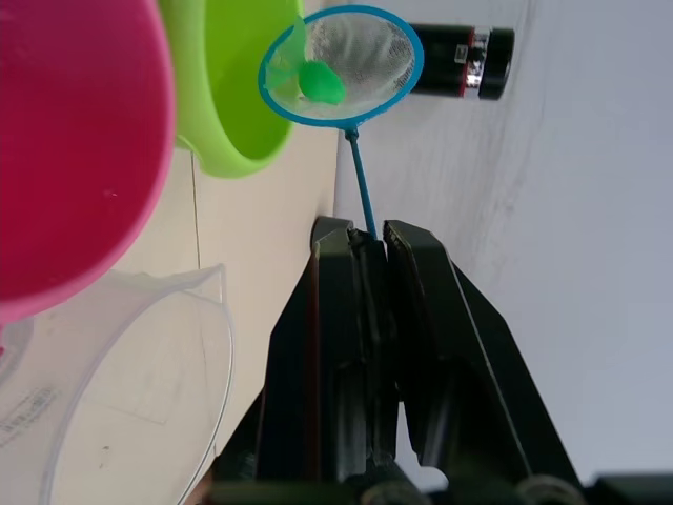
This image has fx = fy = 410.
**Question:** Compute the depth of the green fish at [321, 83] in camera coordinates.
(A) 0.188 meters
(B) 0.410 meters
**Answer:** (A)

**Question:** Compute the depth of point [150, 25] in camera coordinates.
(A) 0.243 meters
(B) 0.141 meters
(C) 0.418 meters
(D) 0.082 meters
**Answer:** (B)

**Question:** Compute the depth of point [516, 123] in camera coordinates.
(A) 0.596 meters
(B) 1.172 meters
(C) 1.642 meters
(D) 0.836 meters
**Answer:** (A)

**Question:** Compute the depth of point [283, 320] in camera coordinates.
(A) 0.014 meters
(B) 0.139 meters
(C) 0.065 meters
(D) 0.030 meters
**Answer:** (C)

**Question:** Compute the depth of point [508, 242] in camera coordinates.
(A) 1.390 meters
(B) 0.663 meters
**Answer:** (B)

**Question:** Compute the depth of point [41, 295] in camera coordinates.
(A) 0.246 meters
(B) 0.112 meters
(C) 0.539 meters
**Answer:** (B)

